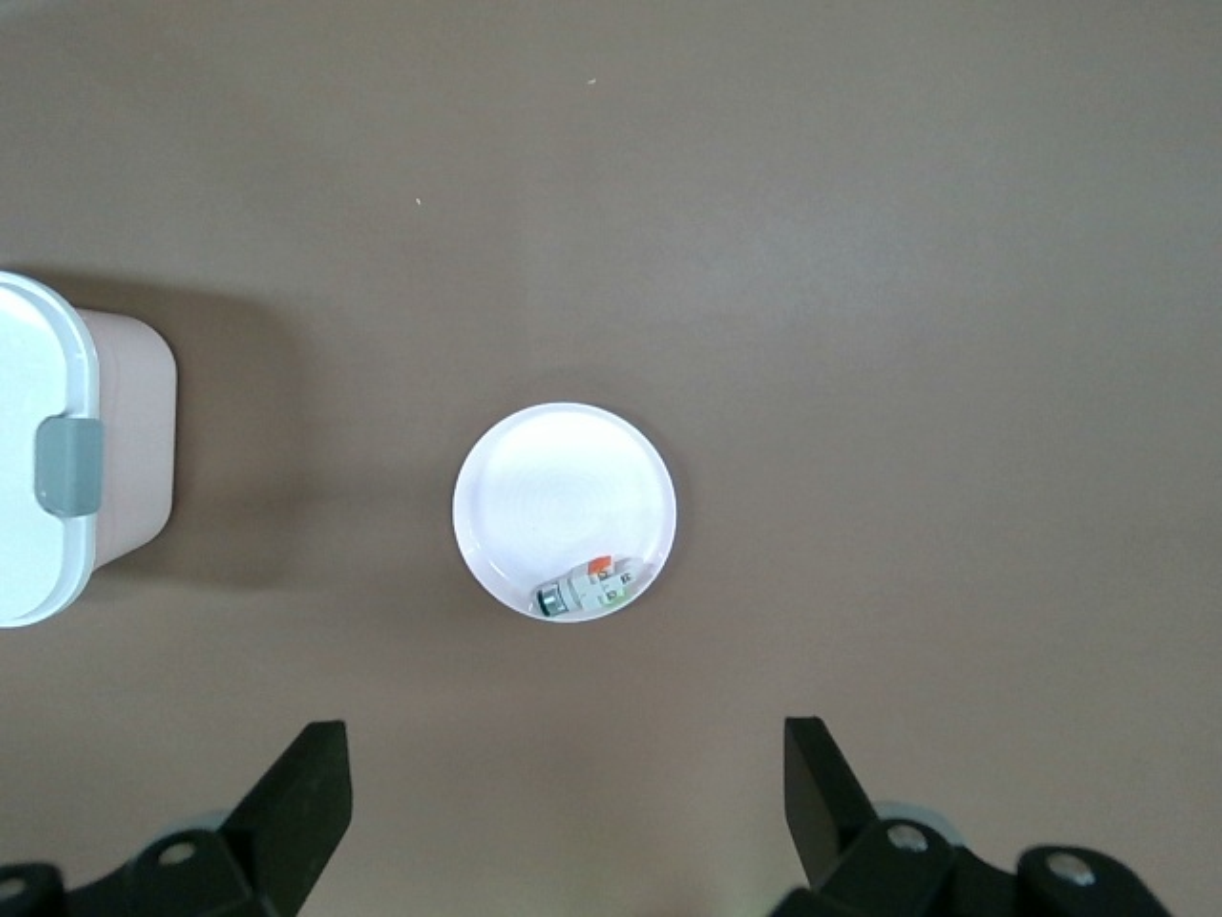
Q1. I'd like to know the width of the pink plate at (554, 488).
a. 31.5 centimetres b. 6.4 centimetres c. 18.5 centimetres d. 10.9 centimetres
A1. c

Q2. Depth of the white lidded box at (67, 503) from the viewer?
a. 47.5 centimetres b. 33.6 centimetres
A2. a

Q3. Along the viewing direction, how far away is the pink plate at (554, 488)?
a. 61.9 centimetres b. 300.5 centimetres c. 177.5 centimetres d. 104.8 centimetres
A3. a

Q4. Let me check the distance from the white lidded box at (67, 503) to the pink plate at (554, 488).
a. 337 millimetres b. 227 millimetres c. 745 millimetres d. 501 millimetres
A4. a

